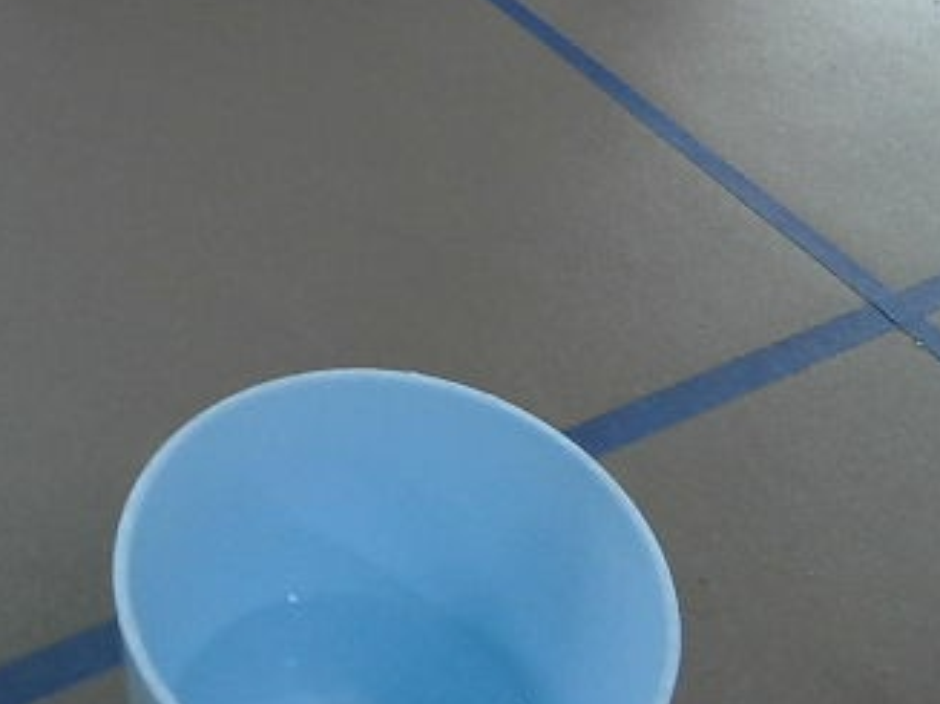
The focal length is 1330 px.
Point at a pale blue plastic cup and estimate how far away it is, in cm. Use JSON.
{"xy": [401, 604], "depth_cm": 23.0}
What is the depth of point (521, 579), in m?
0.215
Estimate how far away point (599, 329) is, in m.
0.356
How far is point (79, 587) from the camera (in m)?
0.272
